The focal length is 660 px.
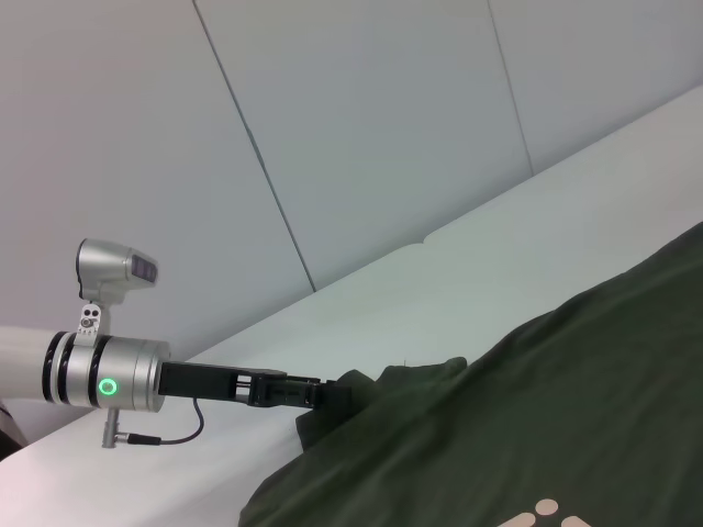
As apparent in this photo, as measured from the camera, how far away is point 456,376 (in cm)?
57.8

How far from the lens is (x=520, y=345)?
567 mm

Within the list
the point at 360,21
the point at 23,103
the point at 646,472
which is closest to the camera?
the point at 646,472

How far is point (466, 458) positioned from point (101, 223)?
0.521 m

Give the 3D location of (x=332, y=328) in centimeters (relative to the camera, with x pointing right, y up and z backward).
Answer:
(-2.9, -7.3, -76.8)

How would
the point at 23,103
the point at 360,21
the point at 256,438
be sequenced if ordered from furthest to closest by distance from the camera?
the point at 360,21 → the point at 23,103 → the point at 256,438

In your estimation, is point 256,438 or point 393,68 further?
point 393,68

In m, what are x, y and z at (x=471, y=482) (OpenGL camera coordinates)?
(0.077, -0.146, -0.451)

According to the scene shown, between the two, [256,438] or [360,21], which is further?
[360,21]

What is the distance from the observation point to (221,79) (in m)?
0.800

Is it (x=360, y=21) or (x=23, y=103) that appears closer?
(x=23, y=103)

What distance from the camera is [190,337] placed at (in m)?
0.856

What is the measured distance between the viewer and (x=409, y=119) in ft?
2.972

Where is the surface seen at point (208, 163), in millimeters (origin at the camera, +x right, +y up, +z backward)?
(-183, 126, -816)

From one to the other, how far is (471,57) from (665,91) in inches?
14.13

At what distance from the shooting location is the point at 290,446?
0.578 metres

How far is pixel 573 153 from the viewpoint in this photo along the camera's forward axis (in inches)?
40.40

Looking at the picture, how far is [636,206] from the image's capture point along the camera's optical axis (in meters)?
0.764

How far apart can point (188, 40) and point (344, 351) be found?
1.322 feet

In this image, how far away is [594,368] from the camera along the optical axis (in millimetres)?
516

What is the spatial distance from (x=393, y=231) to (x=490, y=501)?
1.788 feet

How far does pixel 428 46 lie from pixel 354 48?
10.7 centimetres

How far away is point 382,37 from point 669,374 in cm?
56.7
